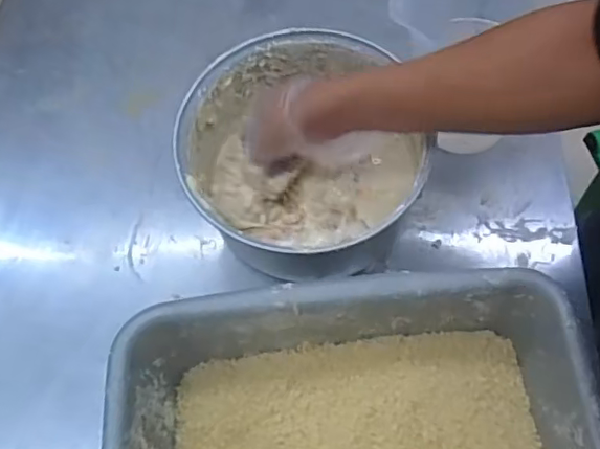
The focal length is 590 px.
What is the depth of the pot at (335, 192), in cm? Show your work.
Edge pixels: (172, 150), (430, 150)
True size ≈ 25.6 cm
Size in the image = 430 - 172 = 258 px
Depth = focal length × true size / size in the image = 590 × 25.6 / 258 = 58.5 cm
